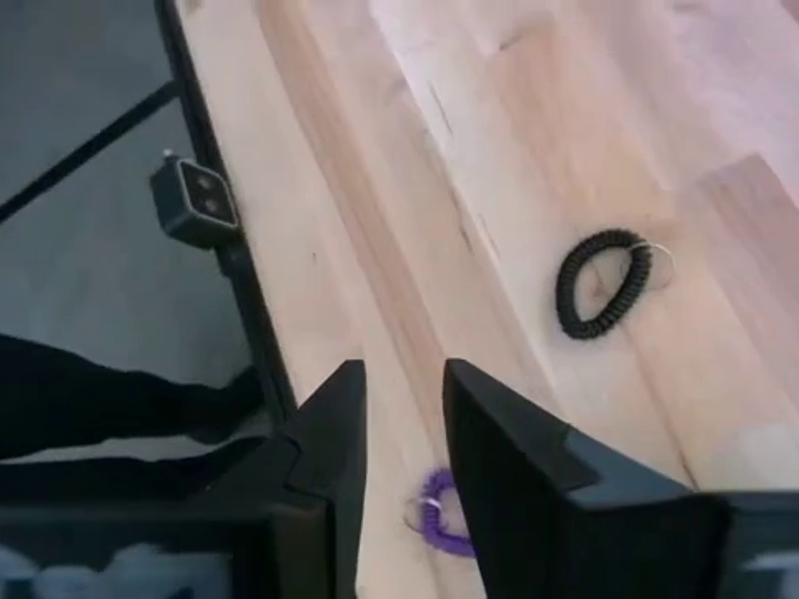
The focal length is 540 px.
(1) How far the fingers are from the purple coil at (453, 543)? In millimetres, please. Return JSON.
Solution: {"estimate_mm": 199}
